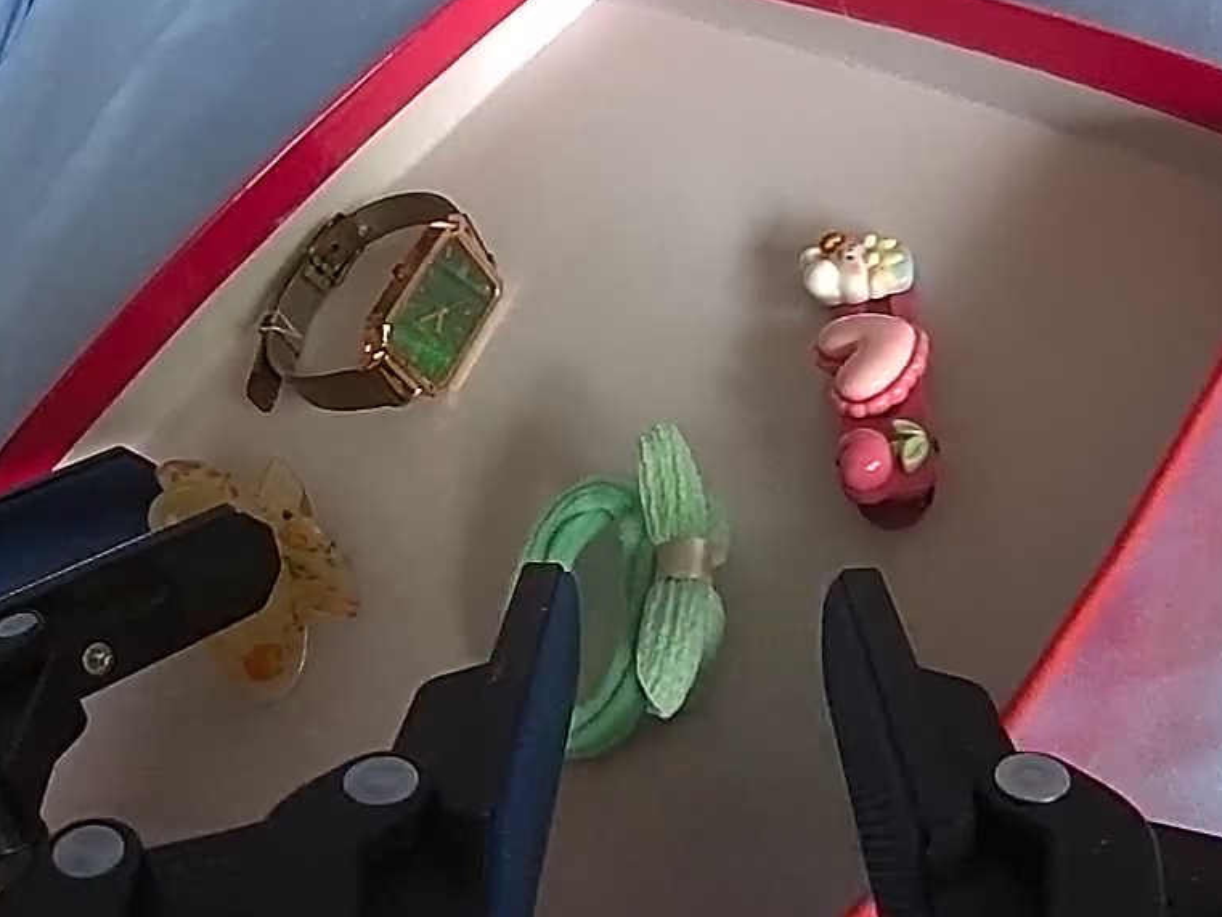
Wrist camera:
Prompt: Which is the closer of the two, the pink hair clip or the watch?
Response: the pink hair clip

Prompt: For the pink hair clip, is its width over 1.4 inches?
Response: no

Prompt: Give the 3D distance separating the watch at (427, 318) and the pink hair clip at (874, 347). Round it. Don't use digits.
Response: four inches

